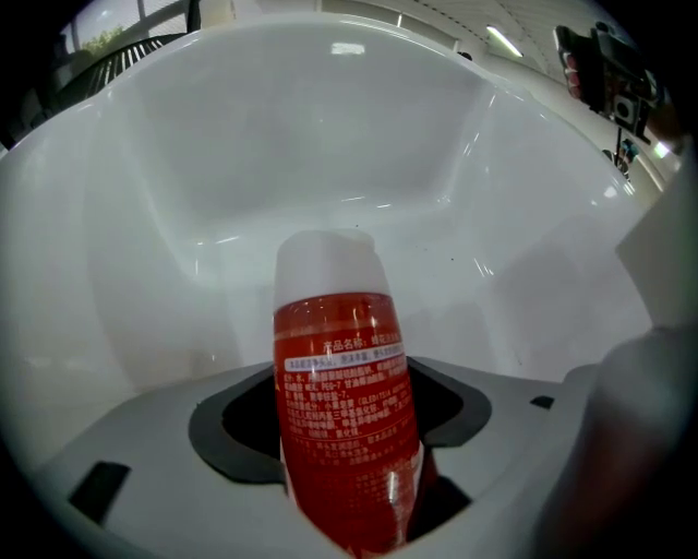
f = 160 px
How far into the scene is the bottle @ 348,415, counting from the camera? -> 0.060 metres
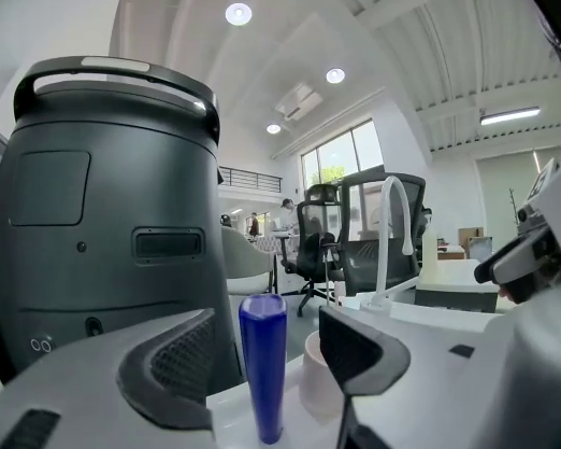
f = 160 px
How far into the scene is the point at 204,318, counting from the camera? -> 0.088 metres
